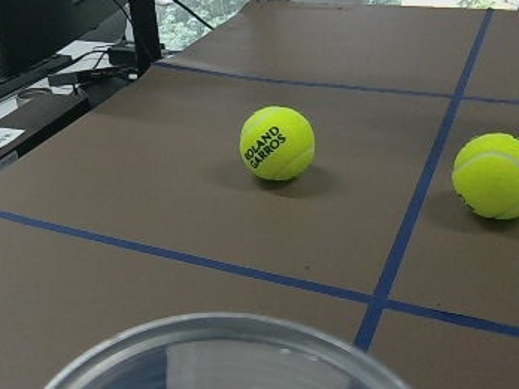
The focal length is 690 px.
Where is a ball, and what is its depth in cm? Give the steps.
Pixel: (498, 179)
Opposite edges: (498, 133), (498, 218)
Size in the image = 218 - 133 = 85 px
Real size ≈ 6.7 cm
Distance = focal length · real size / size in the image = 690 · 6.7 / 85 = 54.4 cm
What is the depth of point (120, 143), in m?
0.751
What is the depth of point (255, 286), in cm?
50.4
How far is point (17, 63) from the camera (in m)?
0.892
